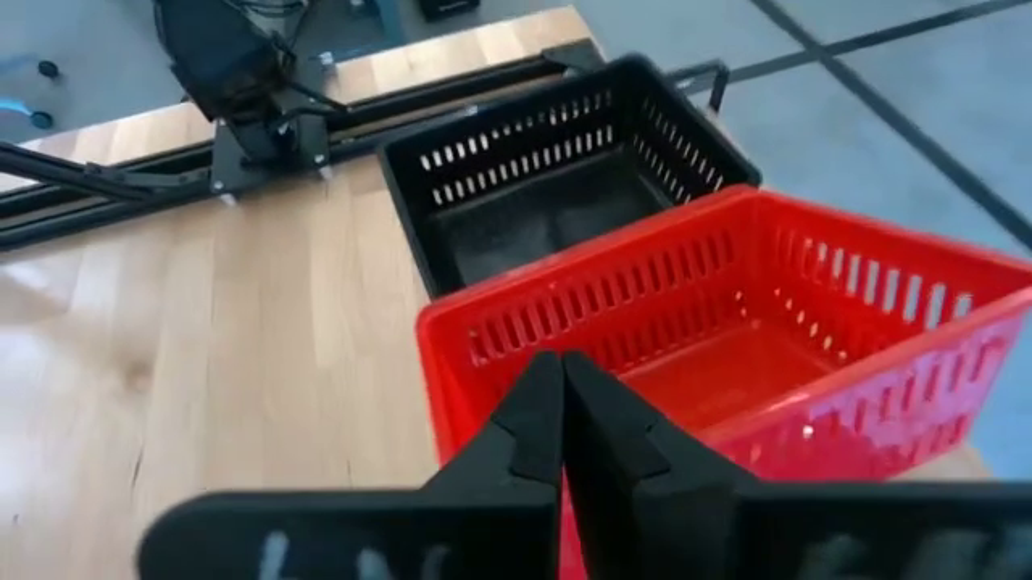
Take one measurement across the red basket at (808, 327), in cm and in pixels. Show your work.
Physical span ≈ 18.6 cm
Edges: (423, 313), (1009, 347)
Apparent span = √((1009 − 423)² + (347 − 313)²) = 587 px
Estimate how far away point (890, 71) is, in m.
1.601
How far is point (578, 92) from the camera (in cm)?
31.2
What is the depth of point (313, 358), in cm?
43.7
